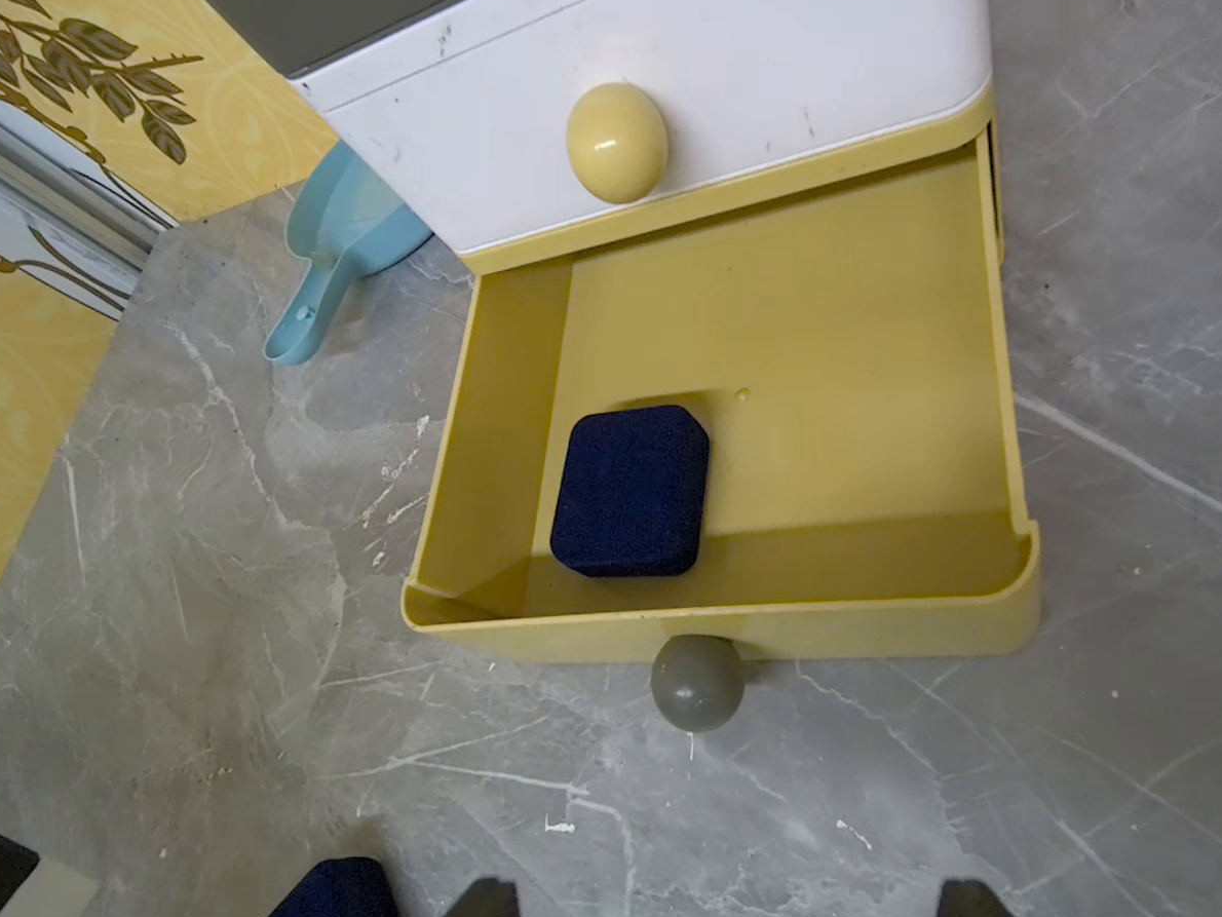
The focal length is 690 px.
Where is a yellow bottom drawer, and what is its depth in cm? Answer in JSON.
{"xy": [806, 314], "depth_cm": 27.6}
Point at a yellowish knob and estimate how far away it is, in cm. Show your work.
Position in the image: (614, 117)
Endpoints: (567, 143), (666, 143)
Span in the image = 666 - 567 = 99 px
Real span ~ 2.7 cm
Distance from the camera = focal length * real span / span in the image = 690 * 2.7 / 99 = 18.8 cm
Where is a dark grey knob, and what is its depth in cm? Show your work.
Position in the image: (696, 669)
Endpoints: (651, 683), (743, 683)
Span in the image = 743 - 651 = 92 px
Real span ~ 2.7 cm
Distance from the camera = focal length * real span / span in the image = 690 * 2.7 / 92 = 20.3 cm
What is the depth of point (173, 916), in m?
0.295
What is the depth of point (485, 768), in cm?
26.4
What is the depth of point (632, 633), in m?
0.215
